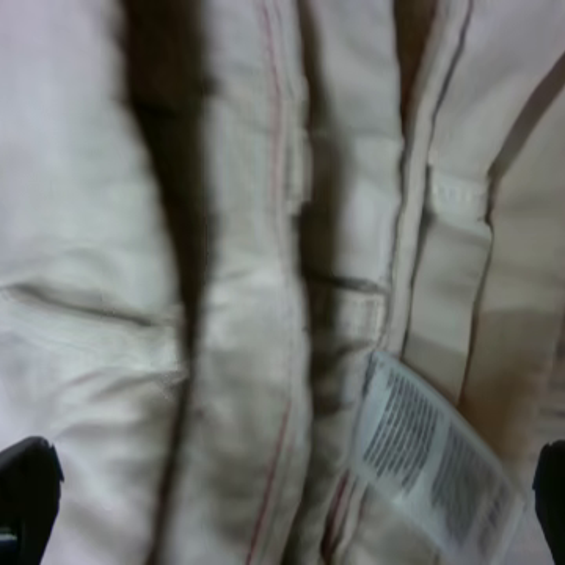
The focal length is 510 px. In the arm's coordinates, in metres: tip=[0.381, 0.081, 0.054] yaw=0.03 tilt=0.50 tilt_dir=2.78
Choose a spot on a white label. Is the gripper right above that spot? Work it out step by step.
White label: at (424, 460)
Going straight down, the gripper lands at: (378, 371)
Error right in the picture ≈ 0.014 m
Error up in the picture ≈ -0.023 m
Picture right, in the arm's axes = (cos(yaw), sin(yaw)) = (cos(0.03), sin(0.03)) = (1.000, 0.030)
Picture up, in the arm's axes = (-sin(yaw), cos(yaw)) = (-0.030, 1.000)
Move = error right × picture right + error up × picture up = 0.014 × (1.000, 0.030) + (-0.023) × (-0.030, 1.000) = (0.015, -0.023) m
New position = tip + move = (0.381, 0.081) + (0.015, -0.023) = (0.396, 0.058) m
Length of the move = √(0.015² + (-0.023)²) = 0.027 m
Lined up (within 0.02 m)? 0.027 ≥ 0.02, so no
